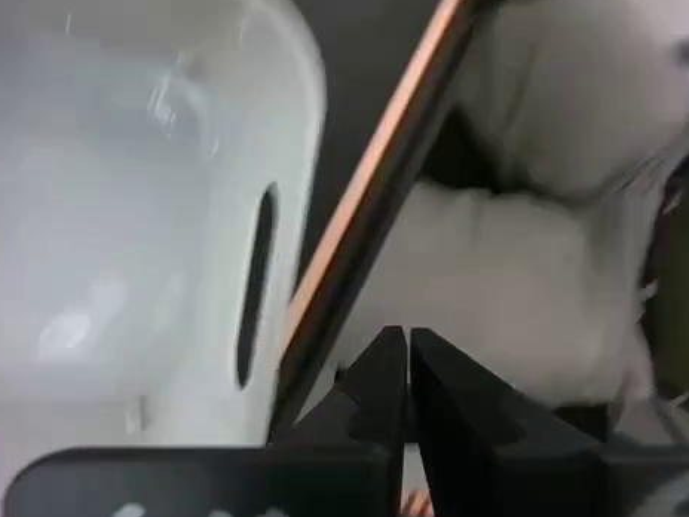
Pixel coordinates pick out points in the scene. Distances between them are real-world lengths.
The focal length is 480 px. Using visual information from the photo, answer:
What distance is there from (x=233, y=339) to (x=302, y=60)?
4.48 inches

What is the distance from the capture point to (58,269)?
0.172 m

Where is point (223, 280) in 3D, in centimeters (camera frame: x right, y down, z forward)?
(-4.8, 0.9, 19.4)

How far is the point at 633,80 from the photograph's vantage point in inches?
16.93

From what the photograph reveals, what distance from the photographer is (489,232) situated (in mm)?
445

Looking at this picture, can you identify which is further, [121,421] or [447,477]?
[121,421]

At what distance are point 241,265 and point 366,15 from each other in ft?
0.373

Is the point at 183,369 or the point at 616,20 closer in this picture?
the point at 183,369

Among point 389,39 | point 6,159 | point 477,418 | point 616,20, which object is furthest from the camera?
point 616,20

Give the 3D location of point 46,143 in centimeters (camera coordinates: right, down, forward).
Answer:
(-9.8, -3.8, 16.2)

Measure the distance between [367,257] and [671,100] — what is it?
40.6 cm

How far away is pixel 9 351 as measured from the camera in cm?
17.1

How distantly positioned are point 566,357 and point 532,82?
25.5 centimetres

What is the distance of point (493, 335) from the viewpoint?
1.367 ft

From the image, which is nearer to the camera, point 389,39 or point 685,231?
point 389,39

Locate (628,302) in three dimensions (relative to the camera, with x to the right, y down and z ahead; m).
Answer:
(0.272, 0.042, 0.445)

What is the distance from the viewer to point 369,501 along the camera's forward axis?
3.5cm

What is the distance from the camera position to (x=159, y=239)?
0.601 ft

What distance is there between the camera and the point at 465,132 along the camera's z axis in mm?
491

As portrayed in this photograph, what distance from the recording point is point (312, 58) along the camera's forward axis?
0.191 metres

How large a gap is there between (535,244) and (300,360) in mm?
313

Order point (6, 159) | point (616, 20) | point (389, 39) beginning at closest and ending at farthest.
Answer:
point (6, 159) < point (389, 39) < point (616, 20)
